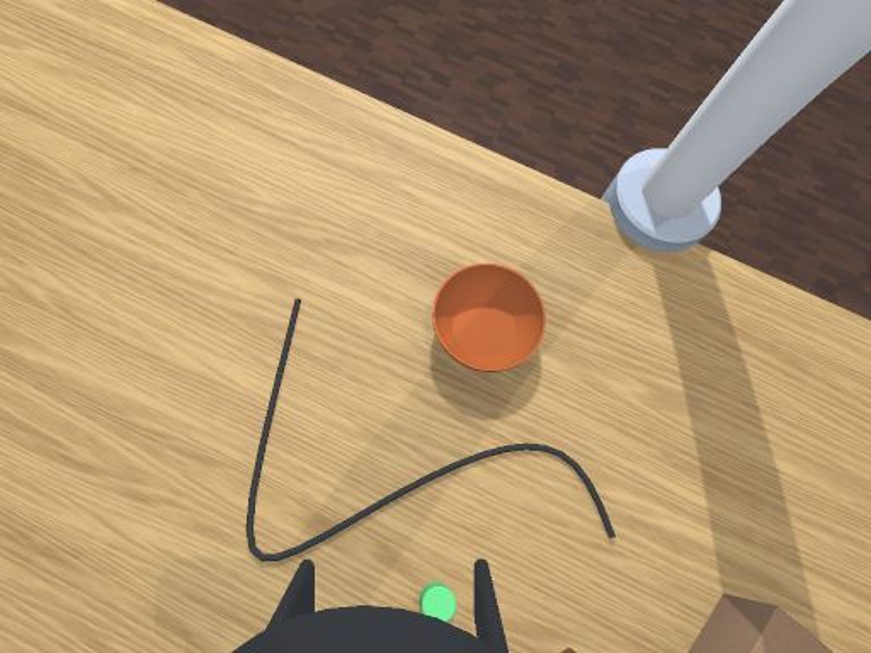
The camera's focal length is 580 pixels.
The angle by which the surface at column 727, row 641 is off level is 90°.
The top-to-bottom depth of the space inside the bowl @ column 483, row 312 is 1.0 in.
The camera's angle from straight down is 19°.
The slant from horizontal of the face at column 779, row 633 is 0°.
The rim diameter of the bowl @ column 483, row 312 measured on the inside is 3.2 in.
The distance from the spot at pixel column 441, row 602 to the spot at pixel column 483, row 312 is 8.2 in.
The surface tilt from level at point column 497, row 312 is 2°.
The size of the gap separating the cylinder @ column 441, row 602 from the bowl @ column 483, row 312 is 5.6 in.
